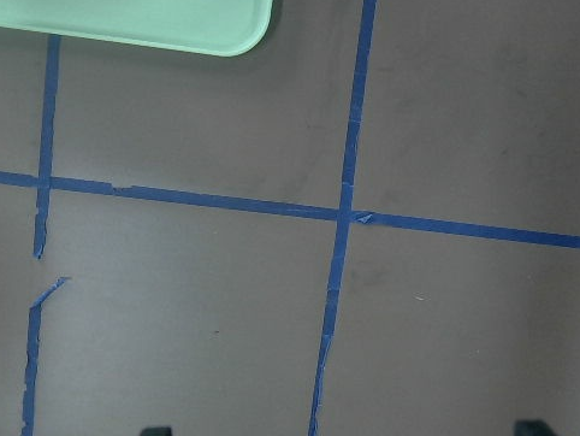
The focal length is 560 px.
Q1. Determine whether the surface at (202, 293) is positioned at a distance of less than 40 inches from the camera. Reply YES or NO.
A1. YES

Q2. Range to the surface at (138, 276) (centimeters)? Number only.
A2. 46.0

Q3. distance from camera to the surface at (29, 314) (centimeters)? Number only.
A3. 46.2

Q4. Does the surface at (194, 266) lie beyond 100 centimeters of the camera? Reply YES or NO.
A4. NO

